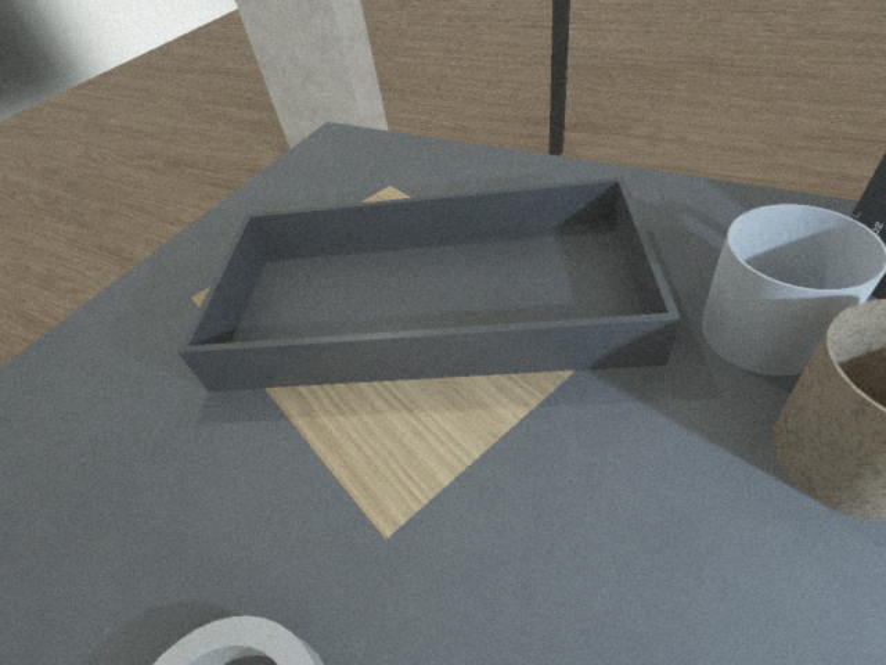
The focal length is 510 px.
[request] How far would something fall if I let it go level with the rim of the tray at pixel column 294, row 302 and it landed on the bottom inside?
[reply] 42 millimeters
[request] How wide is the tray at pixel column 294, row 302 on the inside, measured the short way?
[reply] 159 millimeters
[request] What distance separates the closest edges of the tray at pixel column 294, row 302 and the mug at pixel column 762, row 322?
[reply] 31 millimeters
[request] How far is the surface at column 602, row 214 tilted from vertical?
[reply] 0°
